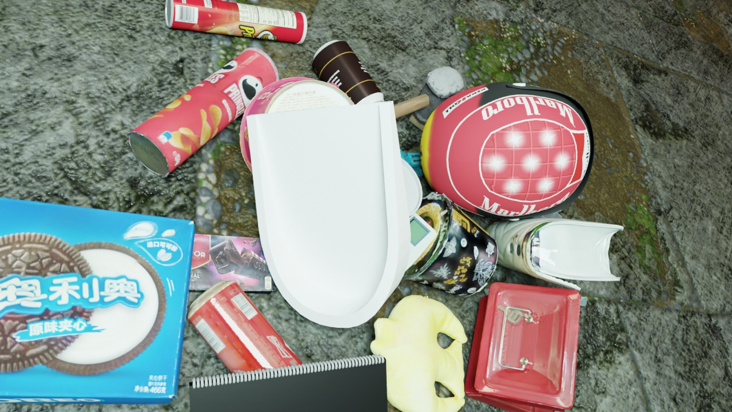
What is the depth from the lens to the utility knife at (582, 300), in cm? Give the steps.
Opposite edges: (485, 289), (588, 302)
Physical span parallel to the image plane ≈ 17.2 cm
Span in pixels = √((588 - 485)² + (302 - 289)²) = 104 px
Focal length ≈ 520 px
Depth = focal length × physical span / span in pixels = 520 × 17.2 / 104 = 86.0 cm
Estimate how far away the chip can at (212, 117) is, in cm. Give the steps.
Opposite edges: (139, 160), (272, 60)
Physical span parallel to the image plane ≈ 22.9 cm
Span in pixels = √((272 - 139)² + (160 - 60)²) = 166 px
Depth = focal length × physical span / span in pixels = 520 × 22.9 / 166 = 71.7 cm
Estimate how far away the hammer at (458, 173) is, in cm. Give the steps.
Opposite edges: (425, 122), (565, 207)
Physical span parallel to the image plane ≈ 29.1 cm
Span in pixels = √((565 - 425)² + (207 - 122)²) = 164 px
Depth = focal length × physical span / span in pixels = 520 × 29.1 / 164 = 92.3 cm
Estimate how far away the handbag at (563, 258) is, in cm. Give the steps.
Opposite edges: (487, 231), (611, 239)
Physical span parallel to the image plane ≈ 18.4 cm
Span in pixels = √((611 - 487)² + (239 - 231)²) = 124 px
Depth = focal length × physical span / span in pixels = 520 × 18.4 / 124 = 77.2 cm
